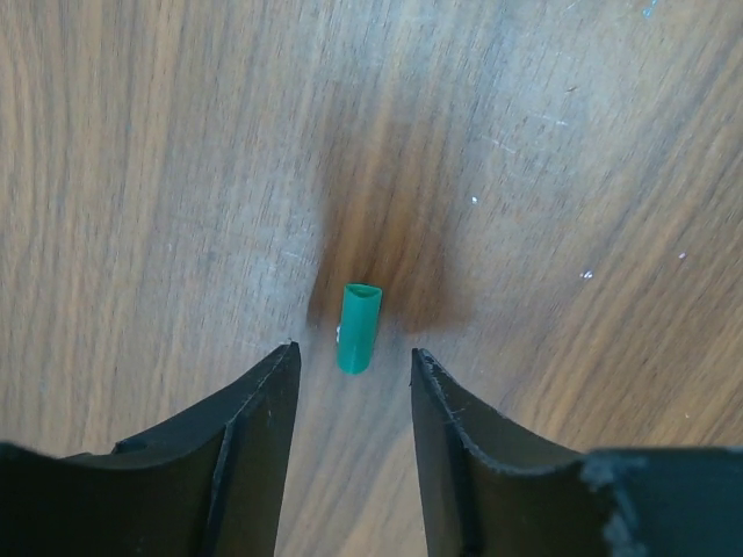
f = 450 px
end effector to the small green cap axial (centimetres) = 1.4
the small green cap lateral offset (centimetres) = right: 0.3
